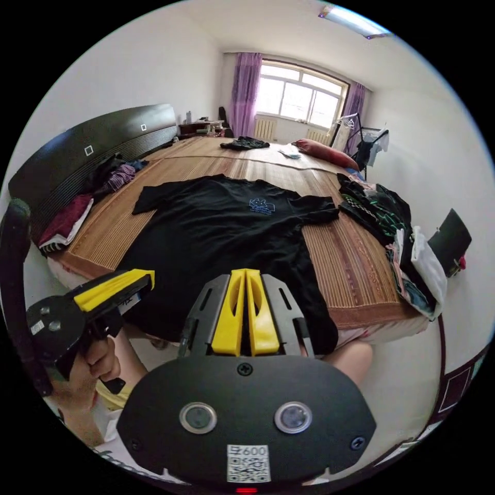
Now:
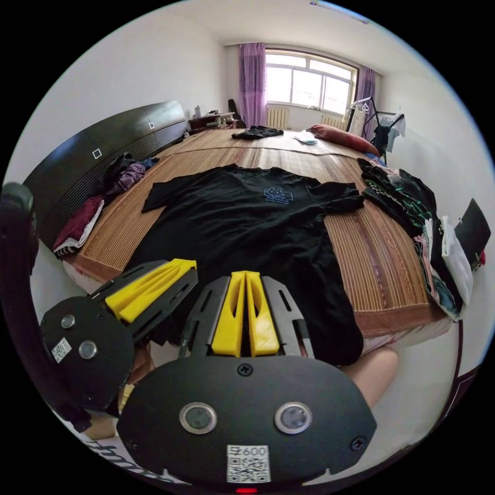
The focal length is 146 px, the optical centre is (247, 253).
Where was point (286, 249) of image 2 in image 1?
[268, 254]
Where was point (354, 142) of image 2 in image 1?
[335, 157]
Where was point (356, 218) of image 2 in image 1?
[330, 229]
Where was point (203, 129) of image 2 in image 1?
[192, 135]
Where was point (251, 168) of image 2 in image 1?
[238, 179]
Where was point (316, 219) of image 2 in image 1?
[295, 229]
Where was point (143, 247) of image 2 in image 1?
[135, 248]
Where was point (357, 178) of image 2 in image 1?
[334, 192]
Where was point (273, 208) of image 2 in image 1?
[257, 218]
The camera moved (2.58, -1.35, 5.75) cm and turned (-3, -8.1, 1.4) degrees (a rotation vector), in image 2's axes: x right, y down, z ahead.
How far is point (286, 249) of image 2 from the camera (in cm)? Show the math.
Same point in image 1: (268, 254)
Lens distortion: small
With the camera's turn undone = (268, 254) rotated by (3, 8.1, -1.4) degrees = (290, 245)
Parallax in x = 290 − 286 = 4 px, too small to triangulate
Depth by eye ≈ 44.8 cm
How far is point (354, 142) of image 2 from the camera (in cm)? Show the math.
Same point in image 1: (335, 157)
Lens distortion: too large to triangulate
Depth by eye ≈ 108.8 cm
